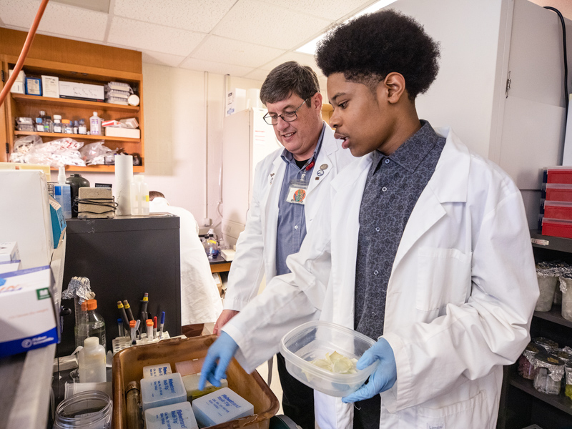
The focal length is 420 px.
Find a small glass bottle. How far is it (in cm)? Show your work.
Location: (95, 322)
Edges: (89, 299), (104, 348)
Span in the image = √((104 − 89)² + (348 − 299)²) = 51 px
True span ≈ 14.8 cm
Distance = focal length × true span ÷ span in the image = 420 × 14.8 ÷ 51 = 121.9 cm
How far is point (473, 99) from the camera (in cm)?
129.7
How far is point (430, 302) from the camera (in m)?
0.899
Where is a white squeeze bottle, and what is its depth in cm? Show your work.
Location: (63, 193)
Edges: (60, 166), (67, 218)
Span in the image = √((67 − 60)² + (218 − 166)²) = 52 px
True span ≈ 16.6 cm
Distance = focal length × true span ÷ span in the image = 420 × 16.6 ÷ 52 = 134.1 cm
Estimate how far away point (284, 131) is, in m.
1.548
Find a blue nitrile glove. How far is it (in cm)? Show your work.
Location: (377, 375)
Edges: (362, 400), (388, 342)
Span in the image = √((388 − 362)² + (400 − 342)²) = 64 px
True span ≈ 11.8 cm
Distance = focal length × true span ÷ span in the image = 420 × 11.8 ÷ 64 = 77.4 cm
